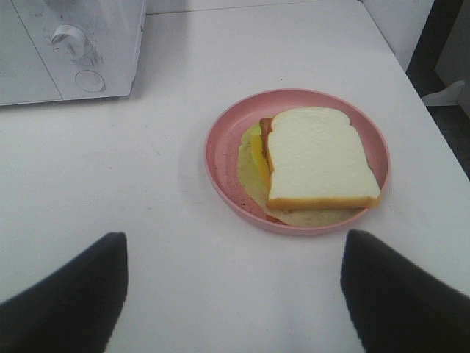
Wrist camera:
Query: What is the distance that the fingertips are from the sandwich at (316, 157)? Reply in plain English.
Result: The distance from the fingertips to the sandwich at (316, 157) is 282 mm.
Query: Tell me if the pink plate at (221, 162) is further right than the fingers. Reply YES or NO.
Result: NO.
Query: Tell me how much farther the gripper must advance to line up with the pink plate at (221, 162). Reply in plain English.
Result: The pink plate at (221, 162) lies ahead of the gripper tips, along the gripper axis, by 315 mm.
